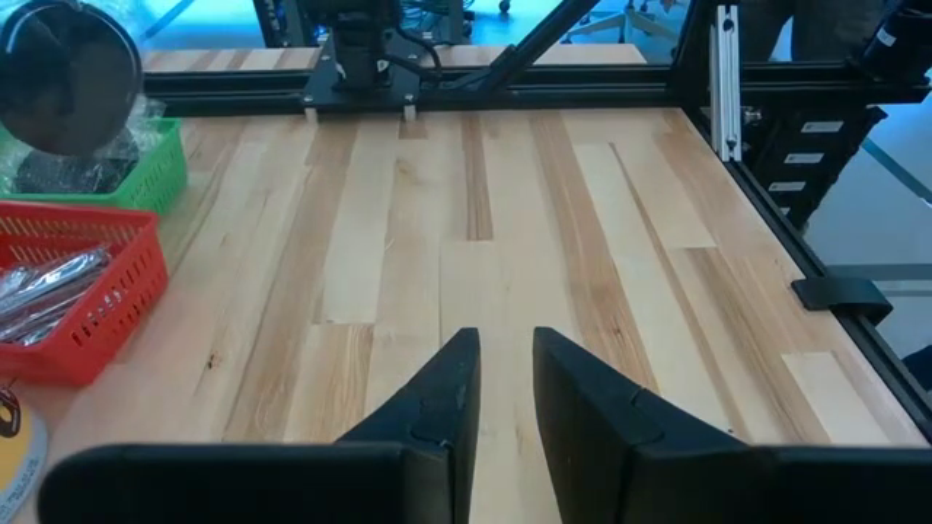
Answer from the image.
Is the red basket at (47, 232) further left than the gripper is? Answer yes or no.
Yes
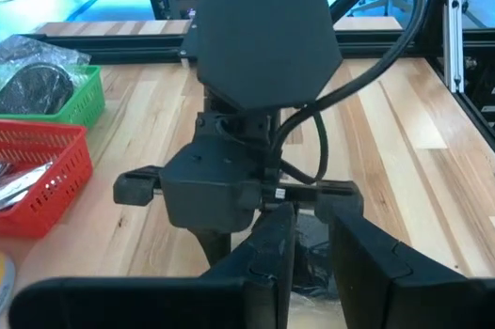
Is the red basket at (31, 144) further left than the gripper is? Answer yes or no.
Yes
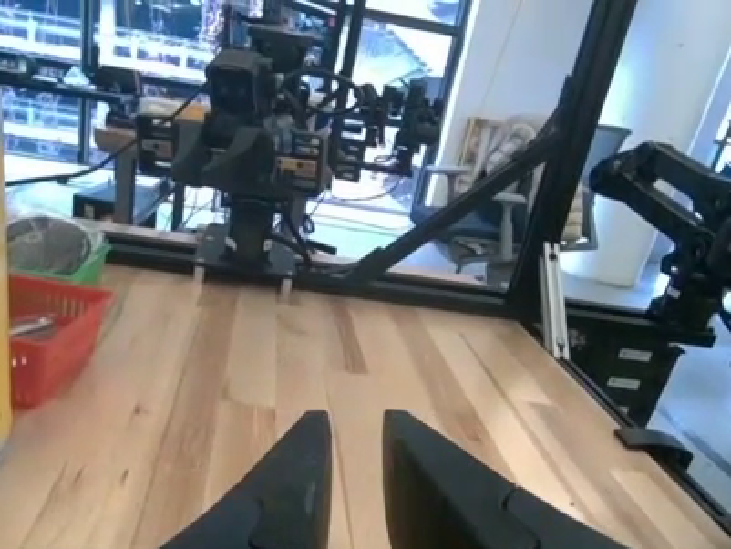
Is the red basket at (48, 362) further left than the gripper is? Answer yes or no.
Yes
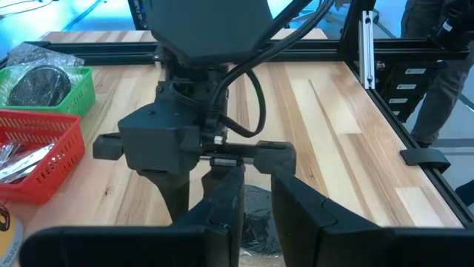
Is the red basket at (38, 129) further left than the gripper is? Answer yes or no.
Yes
